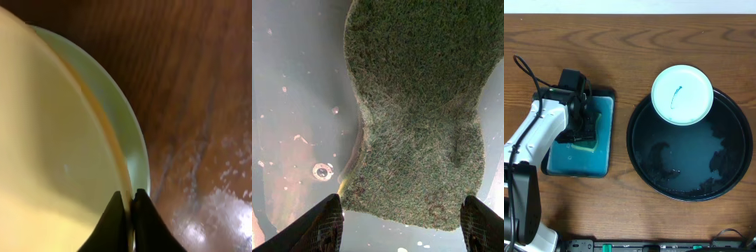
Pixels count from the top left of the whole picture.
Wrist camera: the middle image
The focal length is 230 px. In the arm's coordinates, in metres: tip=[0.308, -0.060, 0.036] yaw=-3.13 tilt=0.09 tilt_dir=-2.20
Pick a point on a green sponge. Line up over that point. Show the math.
Green sponge: at (422, 120)
Spot straight below the gripper: (398, 181)
Offset right in the picture ≈ 0.010 m
Offset up in the picture ≈ 0.032 m
Picture right, in the arm's axes = (cos(yaw), sin(yaw)) = (cos(-3.13), sin(-3.13)) = (-1.000, -0.012)
Picture up, in the arm's axes = (-sin(yaw), cos(yaw)) = (0.012, -1.000)
Move = offset right · picture right + offset up · picture up = 0.010 · (-1.000, -0.012) + 0.032 · (0.012, -1.000) = (-0.010, -0.032) m
New position = tip + move = (0.308, -0.060) + (-0.010, -0.032) = (0.298, -0.092) m
Length of the move = √((-0.010)² + (-0.032)²) = 0.034 m
Already lined up (within 0.02 m)? 0.034 ≥ 0.02, so no
